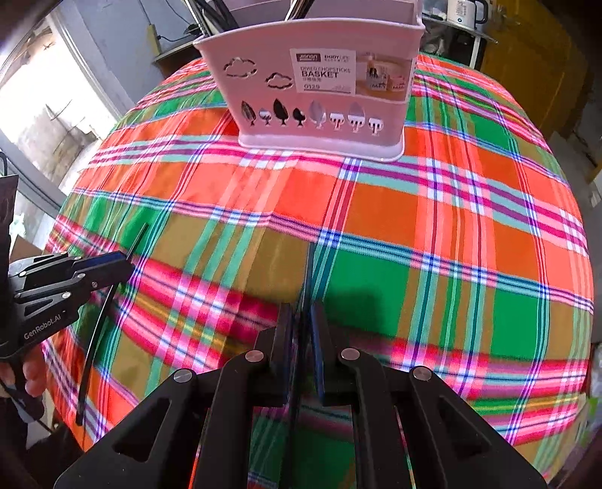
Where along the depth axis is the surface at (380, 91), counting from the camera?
approx. 11.1 centimetres
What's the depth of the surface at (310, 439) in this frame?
approx. 9.7 centimetres
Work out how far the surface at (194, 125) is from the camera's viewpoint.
approx. 21.6 centimetres
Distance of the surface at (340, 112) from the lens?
approx. 13.7 centimetres
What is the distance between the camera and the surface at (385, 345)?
approx. 11.2 centimetres
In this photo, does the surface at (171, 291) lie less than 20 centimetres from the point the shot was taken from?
yes
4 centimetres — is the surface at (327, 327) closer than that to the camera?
no
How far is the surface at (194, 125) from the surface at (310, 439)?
approx. 30.2 centimetres
